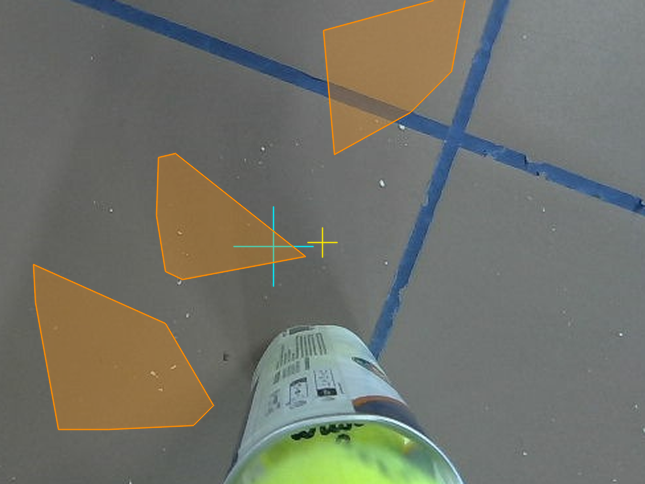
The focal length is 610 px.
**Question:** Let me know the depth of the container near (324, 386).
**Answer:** The depth is 23.6 cm.

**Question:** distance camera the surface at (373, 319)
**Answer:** It's about 38.9 cm away.

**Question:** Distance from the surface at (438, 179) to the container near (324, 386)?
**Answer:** They're about 19.5 cm apart.

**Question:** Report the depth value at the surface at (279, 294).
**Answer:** 38.6 cm or so.

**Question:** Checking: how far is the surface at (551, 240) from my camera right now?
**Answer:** 39.4 cm, roughly.

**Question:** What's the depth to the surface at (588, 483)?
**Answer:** Looks like 39.8 cm.

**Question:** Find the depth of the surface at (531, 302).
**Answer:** Around 39.4 cm.

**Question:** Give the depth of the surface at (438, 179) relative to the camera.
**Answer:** 38.9 cm or so.

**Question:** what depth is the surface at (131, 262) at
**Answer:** The surface at (131, 262) sits about 38.2 cm away.

